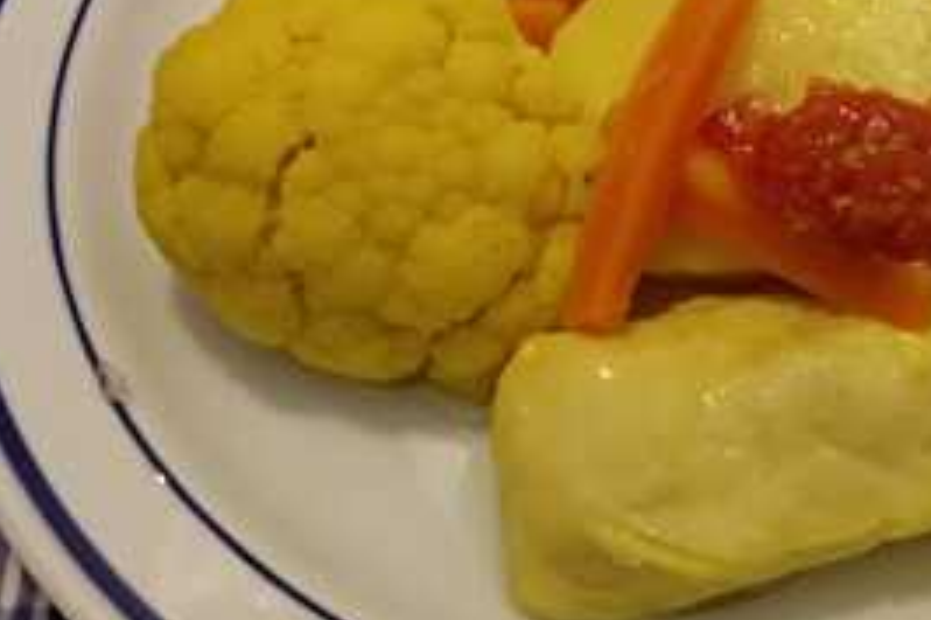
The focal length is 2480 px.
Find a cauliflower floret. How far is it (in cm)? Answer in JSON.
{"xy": [365, 173], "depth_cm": 39.4}
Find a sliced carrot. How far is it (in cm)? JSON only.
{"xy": [666, 113], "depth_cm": 40.5}
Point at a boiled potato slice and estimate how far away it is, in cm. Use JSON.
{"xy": [803, 12], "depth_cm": 42.8}
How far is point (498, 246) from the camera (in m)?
0.399
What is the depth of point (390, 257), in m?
0.396
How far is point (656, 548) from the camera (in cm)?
37.1
